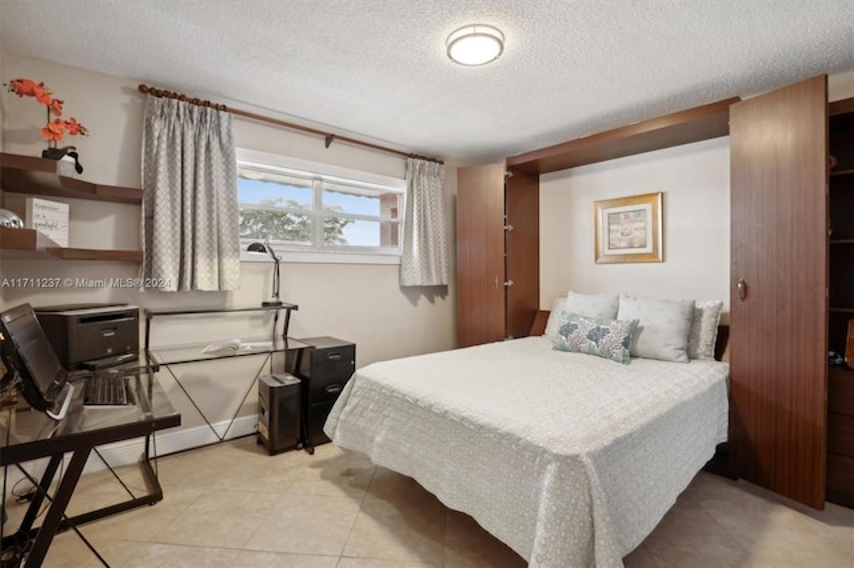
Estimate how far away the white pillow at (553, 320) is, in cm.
343.0
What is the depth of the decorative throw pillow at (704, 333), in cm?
261.9
